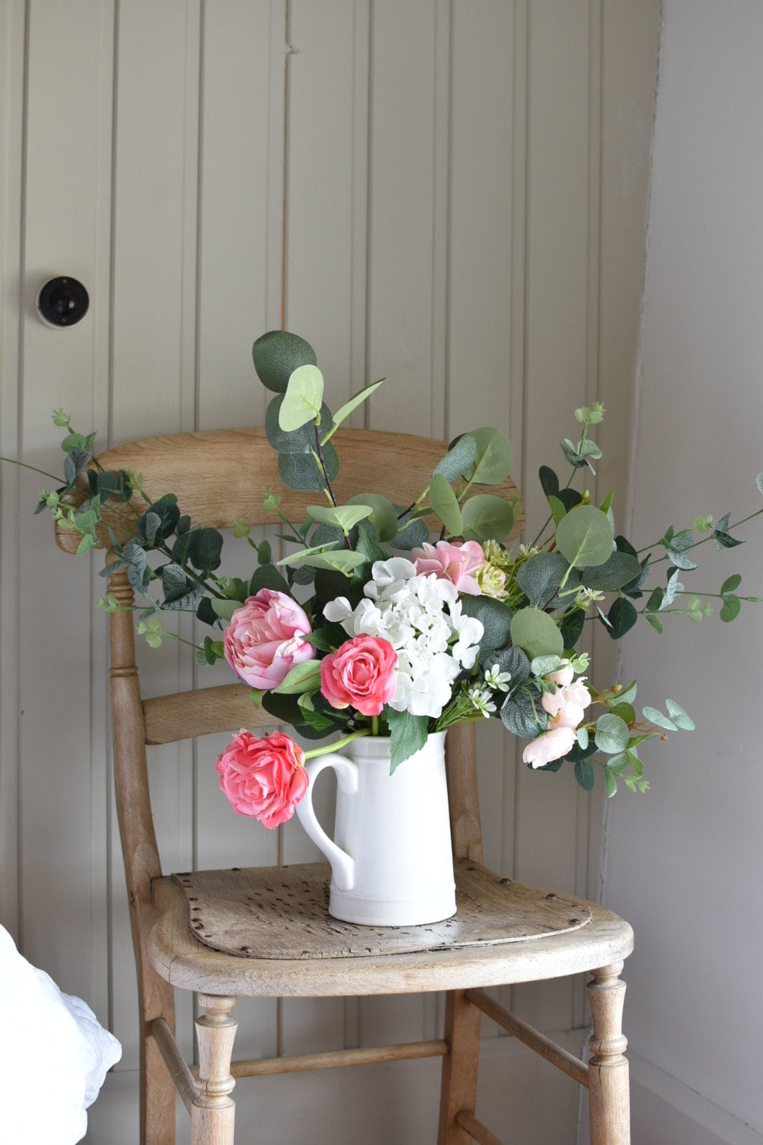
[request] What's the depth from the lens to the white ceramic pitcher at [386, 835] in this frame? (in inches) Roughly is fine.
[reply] about 52 inches
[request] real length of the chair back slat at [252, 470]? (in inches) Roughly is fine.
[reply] about 18 inches
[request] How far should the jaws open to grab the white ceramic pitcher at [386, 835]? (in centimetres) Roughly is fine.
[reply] about 11 centimetres
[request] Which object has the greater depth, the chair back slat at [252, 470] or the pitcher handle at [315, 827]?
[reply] the chair back slat
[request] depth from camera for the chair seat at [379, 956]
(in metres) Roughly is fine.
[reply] about 1.24 metres
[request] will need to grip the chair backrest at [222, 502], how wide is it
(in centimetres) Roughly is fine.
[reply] about 43 centimetres
